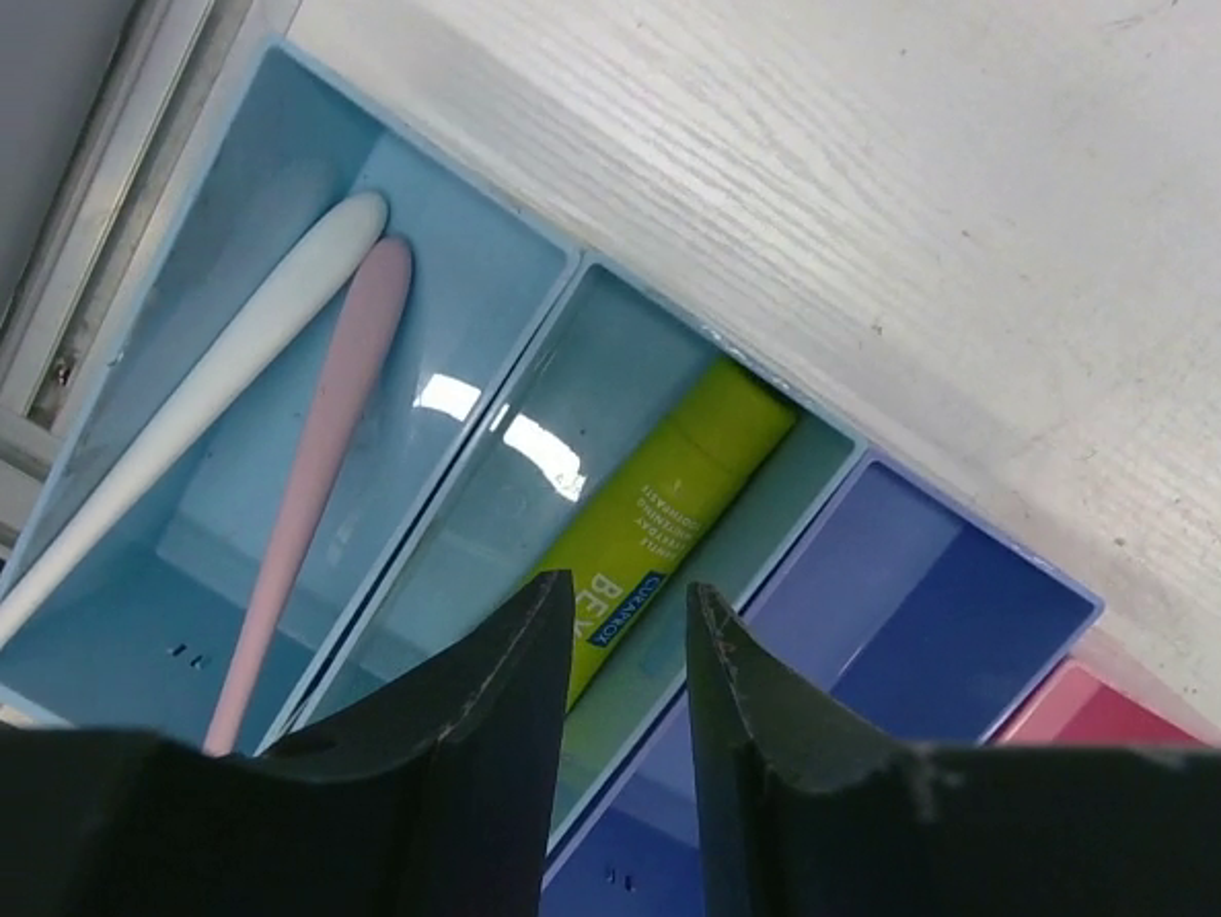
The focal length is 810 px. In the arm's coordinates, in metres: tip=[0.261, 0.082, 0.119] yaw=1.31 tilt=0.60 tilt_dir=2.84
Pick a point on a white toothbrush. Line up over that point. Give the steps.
White toothbrush: at (325, 255)
Spot straight below the gripper: (632, 478)
Error right in the image: about -0.081 m
Error up in the image: about 0.061 m
Image right, in the arm's axes = (cos(yaw), sin(yaw)) = (cos(1.31), sin(1.31)) = (0.258, 0.966)
Image up, in the arm's axes = (-sin(yaw), cos(yaw)) = (-0.966, 0.258)
Move = error right * image right + error up * image up = -0.081 * (0.258, 0.966) + 0.061 * (-0.966, 0.258) = (-0.080, -0.063) m
New position = tip + move = (0.261, 0.082) + (-0.080, -0.063) = (0.181, 0.019) m
Distance to move = sqrt((-0.080)^2 + (-0.063)^2) = 0.102 m
Lined up before moving (within 0.02 m)? 0.102 >= 0.02, so no
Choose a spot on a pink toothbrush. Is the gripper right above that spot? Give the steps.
Pink toothbrush: at (377, 297)
Spot straight below the gripper: (632, 478)
Error right in the image: about -0.070 m
Error up in the image: about 0.051 m
Image right, in the arm's axes = (cos(yaw), sin(yaw)) = (cos(1.31), sin(1.31)) = (0.258, 0.966)
Image up, in the arm's axes = (-sin(yaw), cos(yaw)) = (-0.966, 0.258)
Move = error right * image right + error up * image up = -0.070 * (0.258, 0.966) + 0.051 * (-0.966, 0.258) = (-0.067, -0.054) m
New position = tip + move = (0.261, 0.082) + (-0.067, -0.054) = (0.194, 0.028) m
Distance to move = sqrt((-0.067)^2 + (-0.054)^2) = 0.086 m
Lined up (within 0.02 m)? 0.086 >= 0.02, so no
